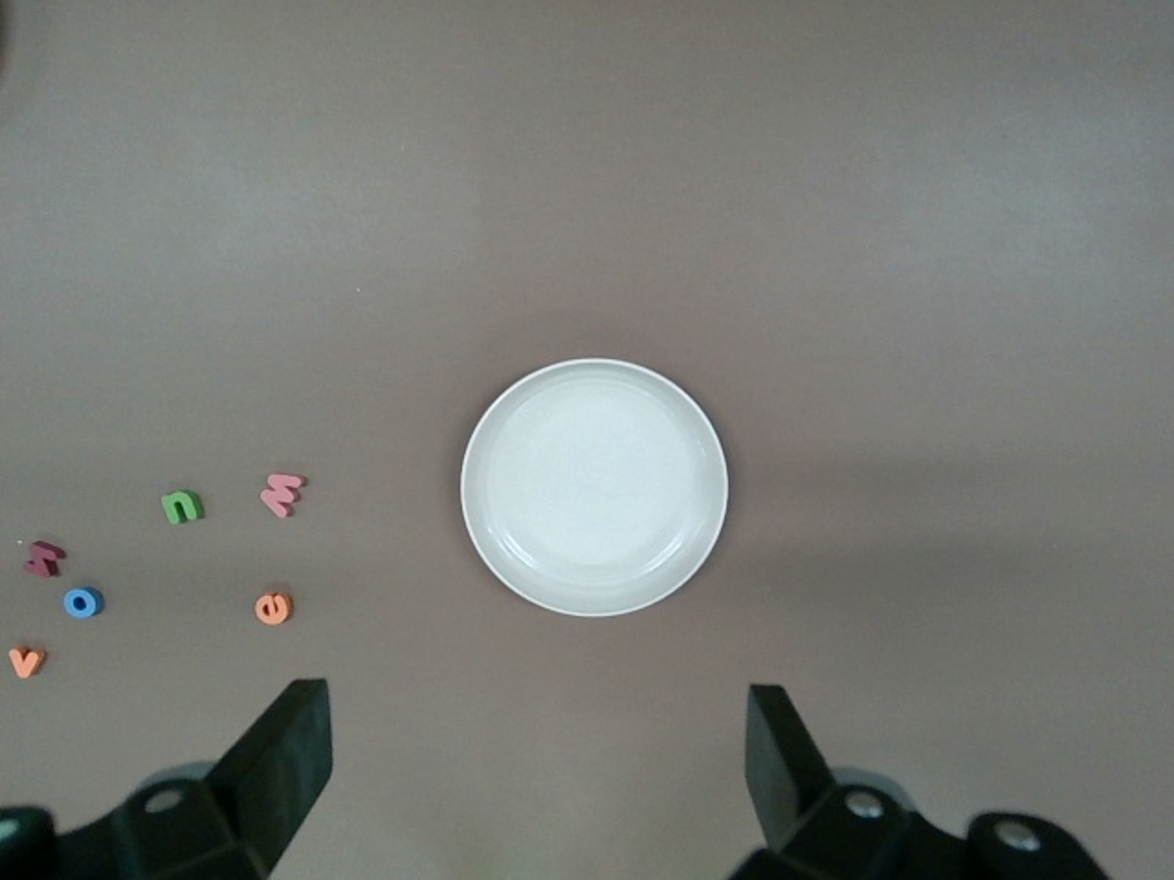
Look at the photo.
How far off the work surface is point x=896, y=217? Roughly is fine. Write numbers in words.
zero inches
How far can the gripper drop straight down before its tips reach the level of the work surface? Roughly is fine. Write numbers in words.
fifteen inches
